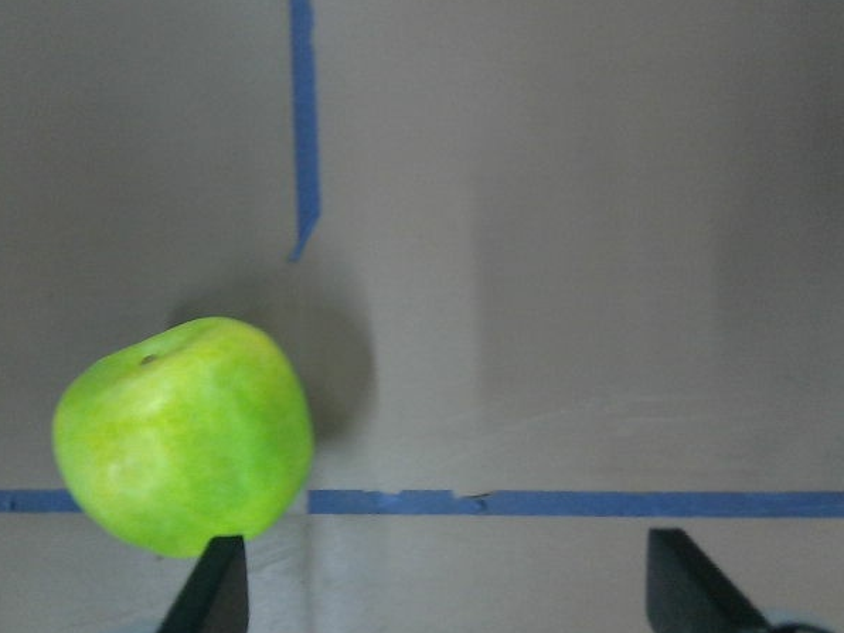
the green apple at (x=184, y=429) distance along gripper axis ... 42 mm
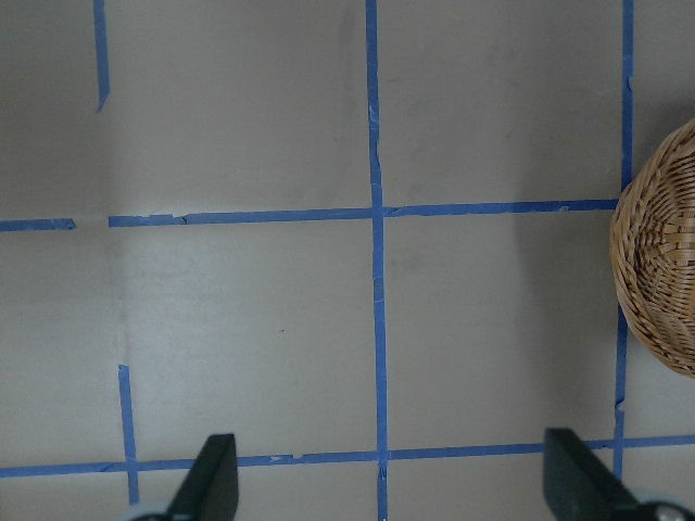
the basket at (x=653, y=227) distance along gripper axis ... 311 mm
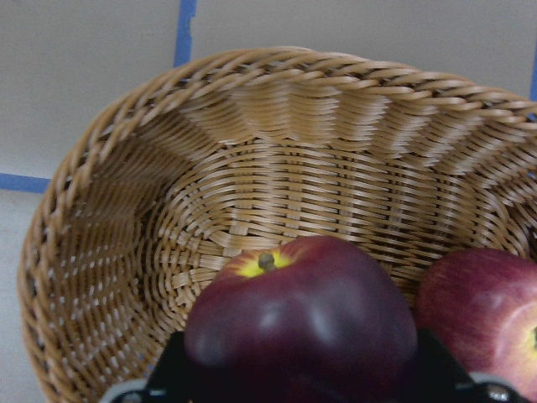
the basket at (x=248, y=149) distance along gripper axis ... 81 mm
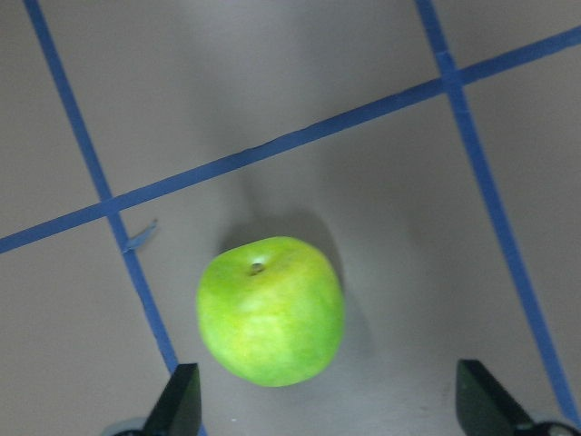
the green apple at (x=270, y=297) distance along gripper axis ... 56 mm
